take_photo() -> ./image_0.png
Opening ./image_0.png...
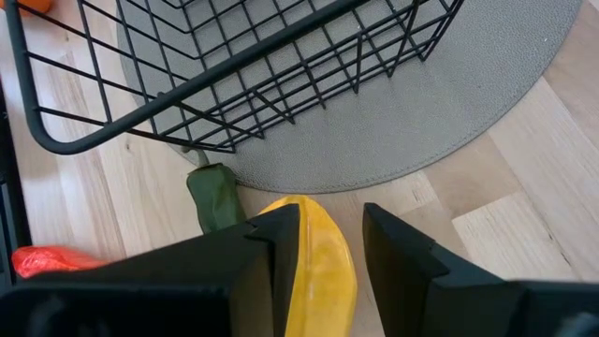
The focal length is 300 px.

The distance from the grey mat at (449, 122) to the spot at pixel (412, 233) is 0.151 m.
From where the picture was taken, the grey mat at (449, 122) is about 0.206 m away.
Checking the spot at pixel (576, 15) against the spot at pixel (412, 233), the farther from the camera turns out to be the spot at pixel (576, 15).
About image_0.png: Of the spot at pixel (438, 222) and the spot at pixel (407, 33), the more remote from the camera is the spot at pixel (438, 222).
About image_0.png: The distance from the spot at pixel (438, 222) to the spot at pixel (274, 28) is 0.195 m.
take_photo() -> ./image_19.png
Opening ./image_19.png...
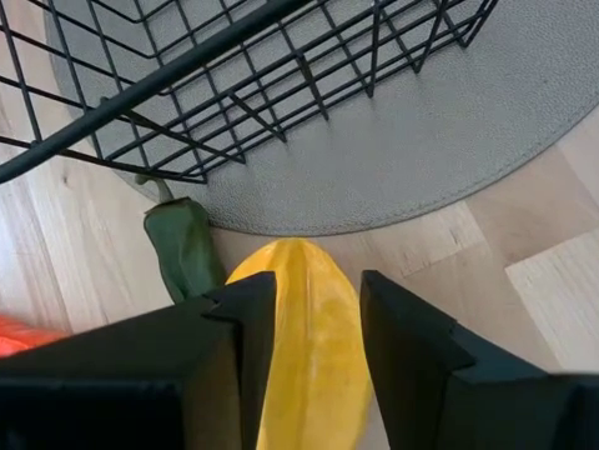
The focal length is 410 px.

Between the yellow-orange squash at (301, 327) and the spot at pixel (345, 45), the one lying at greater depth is the spot at pixel (345, 45).
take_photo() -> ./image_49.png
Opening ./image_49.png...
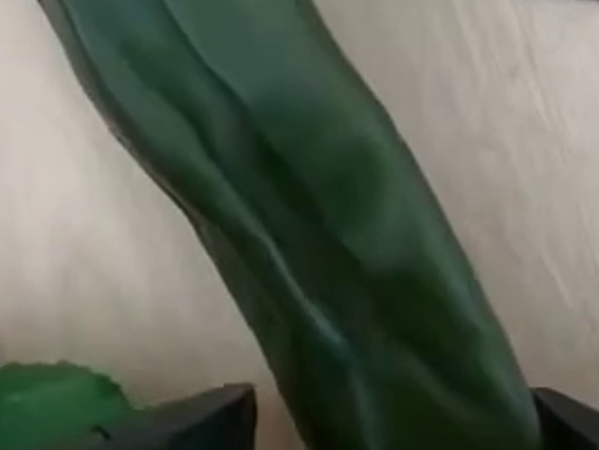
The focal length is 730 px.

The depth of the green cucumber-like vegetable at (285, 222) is 0.102 m.
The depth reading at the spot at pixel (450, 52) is 0.113 m.
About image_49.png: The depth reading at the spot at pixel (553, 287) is 0.108 m.
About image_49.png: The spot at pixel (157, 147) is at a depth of 0.108 m.
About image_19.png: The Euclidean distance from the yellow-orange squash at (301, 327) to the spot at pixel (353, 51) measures 0.153 m.
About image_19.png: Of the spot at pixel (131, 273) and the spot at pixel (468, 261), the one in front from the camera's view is the spot at pixel (468, 261).
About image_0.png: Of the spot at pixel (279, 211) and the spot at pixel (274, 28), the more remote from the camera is the spot at pixel (274, 28).
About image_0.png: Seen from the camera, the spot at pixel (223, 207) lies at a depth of 0.202 m.
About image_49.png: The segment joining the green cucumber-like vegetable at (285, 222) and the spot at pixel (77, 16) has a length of 0.045 m.
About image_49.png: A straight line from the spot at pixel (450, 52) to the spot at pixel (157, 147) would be 0.047 m long.
